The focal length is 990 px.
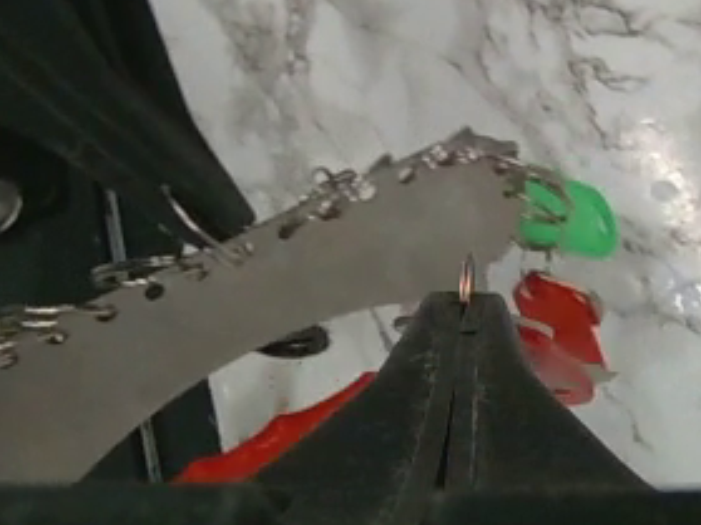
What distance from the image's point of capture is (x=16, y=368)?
0.665 ft

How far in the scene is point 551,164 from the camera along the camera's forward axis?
405 millimetres

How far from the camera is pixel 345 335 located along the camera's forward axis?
41.4 cm

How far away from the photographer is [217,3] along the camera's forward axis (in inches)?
20.08

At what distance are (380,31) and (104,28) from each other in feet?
0.892

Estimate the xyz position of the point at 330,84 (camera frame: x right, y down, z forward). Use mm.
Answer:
(-8, -84, 464)

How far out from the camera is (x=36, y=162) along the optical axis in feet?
1.662

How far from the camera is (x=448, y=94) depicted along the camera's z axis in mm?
436

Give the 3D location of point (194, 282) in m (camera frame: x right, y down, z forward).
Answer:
(-0.031, 0.004, 0.213)

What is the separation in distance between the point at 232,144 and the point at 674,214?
20.9 centimetres

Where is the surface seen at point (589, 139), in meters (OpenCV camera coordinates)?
(0.100, -0.051, 0.401)

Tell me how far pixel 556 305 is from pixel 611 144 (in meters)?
0.141

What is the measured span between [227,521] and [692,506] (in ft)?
0.057

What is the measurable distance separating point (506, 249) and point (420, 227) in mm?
28

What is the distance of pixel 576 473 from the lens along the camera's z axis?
0.262ft

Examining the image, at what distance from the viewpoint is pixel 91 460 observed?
0.719 feet

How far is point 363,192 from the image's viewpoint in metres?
0.222
